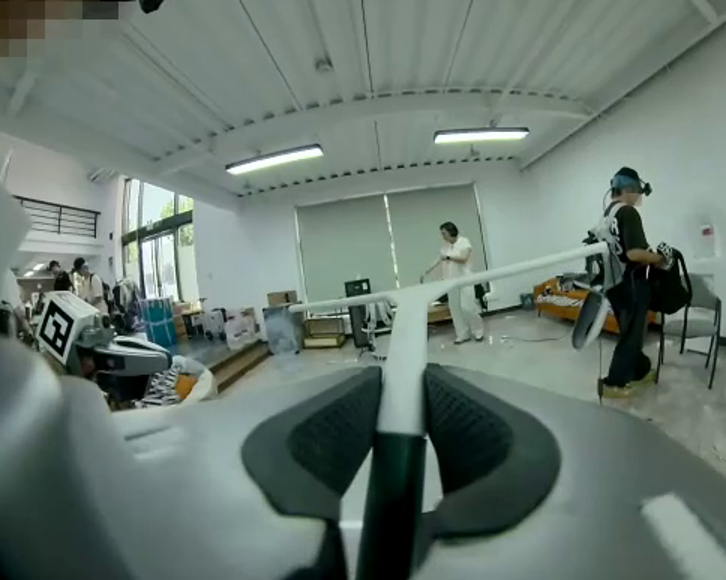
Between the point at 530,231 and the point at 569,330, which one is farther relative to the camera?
the point at 530,231

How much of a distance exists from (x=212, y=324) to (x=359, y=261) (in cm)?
320.7

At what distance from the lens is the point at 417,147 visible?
3148mm

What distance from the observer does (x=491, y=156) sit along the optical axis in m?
3.56

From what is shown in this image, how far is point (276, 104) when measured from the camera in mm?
1868

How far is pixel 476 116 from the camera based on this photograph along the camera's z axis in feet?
7.28

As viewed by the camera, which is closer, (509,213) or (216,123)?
(216,123)

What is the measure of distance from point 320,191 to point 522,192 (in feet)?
14.10

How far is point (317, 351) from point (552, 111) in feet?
16.49

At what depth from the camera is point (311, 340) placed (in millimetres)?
4219

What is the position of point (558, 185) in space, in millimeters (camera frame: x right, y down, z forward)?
(3327, -1728, 2724)

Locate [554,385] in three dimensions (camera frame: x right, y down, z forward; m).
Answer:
(1.679, 0.954, 1.587)

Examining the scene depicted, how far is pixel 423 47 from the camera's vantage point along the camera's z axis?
47.22 inches

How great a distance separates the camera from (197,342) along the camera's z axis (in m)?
4.20

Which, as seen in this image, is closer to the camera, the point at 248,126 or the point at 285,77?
the point at 285,77

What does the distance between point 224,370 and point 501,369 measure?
3.67m

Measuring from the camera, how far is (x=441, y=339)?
3529 mm

